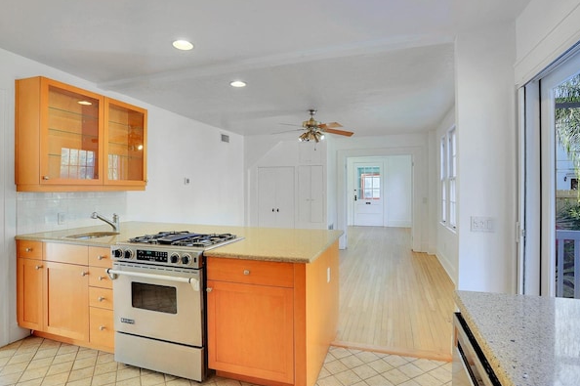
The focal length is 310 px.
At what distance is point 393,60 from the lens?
96.8 inches

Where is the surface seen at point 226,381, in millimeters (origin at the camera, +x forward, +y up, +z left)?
(2089, -1265, 429)

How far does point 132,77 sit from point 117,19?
1.13 m

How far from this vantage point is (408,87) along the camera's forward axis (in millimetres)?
3162

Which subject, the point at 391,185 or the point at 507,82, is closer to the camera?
the point at 507,82

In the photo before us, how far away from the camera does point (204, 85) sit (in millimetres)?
3122

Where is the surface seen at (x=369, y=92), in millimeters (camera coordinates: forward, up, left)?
(3332, 1111, -879)

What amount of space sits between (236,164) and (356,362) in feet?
14.6

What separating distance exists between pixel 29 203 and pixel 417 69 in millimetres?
3530

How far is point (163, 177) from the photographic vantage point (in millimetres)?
4069

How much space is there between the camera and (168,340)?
2.10 m

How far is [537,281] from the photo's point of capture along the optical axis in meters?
1.90

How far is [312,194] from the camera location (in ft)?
20.1

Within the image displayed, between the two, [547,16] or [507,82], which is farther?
[507,82]

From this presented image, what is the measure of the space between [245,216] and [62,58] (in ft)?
13.8

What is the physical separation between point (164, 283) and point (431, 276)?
3.74 metres

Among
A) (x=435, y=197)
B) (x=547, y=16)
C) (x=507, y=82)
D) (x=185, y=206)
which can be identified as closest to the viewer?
(x=547, y=16)

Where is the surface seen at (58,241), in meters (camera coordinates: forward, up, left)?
(2.45, -0.38, 1.82)

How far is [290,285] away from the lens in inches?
72.0

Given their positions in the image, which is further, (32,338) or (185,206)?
(185,206)

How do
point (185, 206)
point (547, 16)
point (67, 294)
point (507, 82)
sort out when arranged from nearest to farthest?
point (547, 16)
point (507, 82)
point (67, 294)
point (185, 206)

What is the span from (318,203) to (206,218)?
222 cm

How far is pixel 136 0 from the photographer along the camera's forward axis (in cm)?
177
